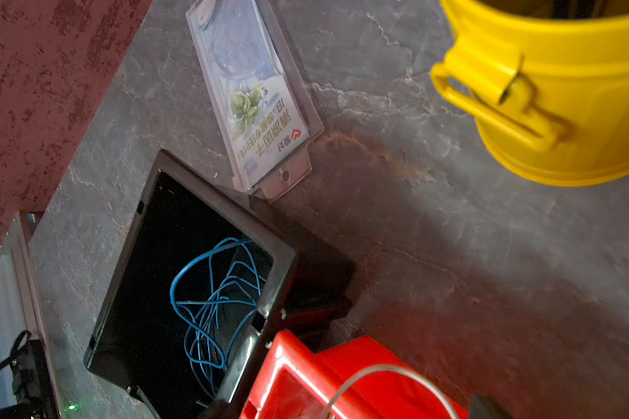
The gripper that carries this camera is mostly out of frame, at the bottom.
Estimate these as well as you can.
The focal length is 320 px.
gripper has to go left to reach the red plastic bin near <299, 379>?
Yes

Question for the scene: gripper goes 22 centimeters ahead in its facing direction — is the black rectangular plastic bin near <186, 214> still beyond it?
No

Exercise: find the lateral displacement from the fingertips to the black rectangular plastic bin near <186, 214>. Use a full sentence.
The lateral move that lines the hand up with the black rectangular plastic bin near <186, 214> is 106 millimeters to the left.

